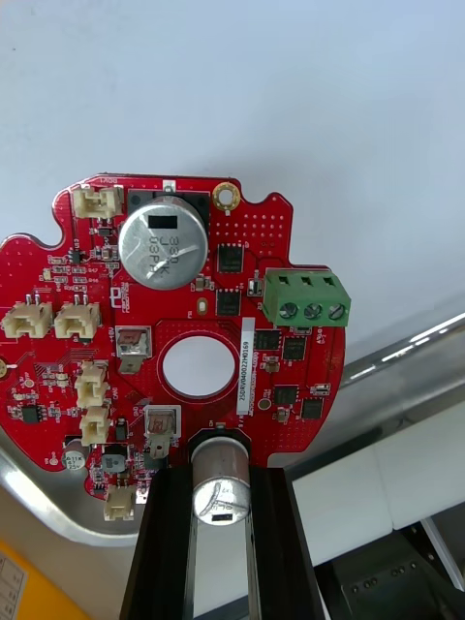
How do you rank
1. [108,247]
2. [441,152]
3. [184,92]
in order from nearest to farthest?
[108,247] → [184,92] → [441,152]

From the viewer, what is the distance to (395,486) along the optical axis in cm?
23.5

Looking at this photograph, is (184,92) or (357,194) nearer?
(184,92)

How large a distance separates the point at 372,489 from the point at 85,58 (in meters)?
0.261

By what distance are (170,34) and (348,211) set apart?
8.8 cm

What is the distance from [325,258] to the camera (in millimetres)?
157

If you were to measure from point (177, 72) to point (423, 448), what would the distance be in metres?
0.233

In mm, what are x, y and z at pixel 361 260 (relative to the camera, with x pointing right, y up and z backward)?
(58, 17, -160)

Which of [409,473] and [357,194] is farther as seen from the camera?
[409,473]

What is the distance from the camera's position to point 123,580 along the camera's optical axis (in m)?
0.226

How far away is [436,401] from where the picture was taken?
0.163 metres

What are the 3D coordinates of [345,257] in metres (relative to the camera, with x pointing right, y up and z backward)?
(0.051, 0.018, -0.158)

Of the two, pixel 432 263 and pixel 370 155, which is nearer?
pixel 370 155

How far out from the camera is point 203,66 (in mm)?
121

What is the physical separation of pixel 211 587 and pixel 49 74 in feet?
0.957

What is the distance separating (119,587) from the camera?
22.8 centimetres

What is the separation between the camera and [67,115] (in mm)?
120

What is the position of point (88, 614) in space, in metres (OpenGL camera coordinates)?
(-0.084, -0.196, -0.234)

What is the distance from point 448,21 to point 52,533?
0.285 metres

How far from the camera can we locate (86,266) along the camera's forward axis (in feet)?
0.295

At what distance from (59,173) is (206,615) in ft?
0.975

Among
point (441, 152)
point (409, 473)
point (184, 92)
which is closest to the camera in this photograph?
point (184, 92)

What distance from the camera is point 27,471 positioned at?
0.145 metres
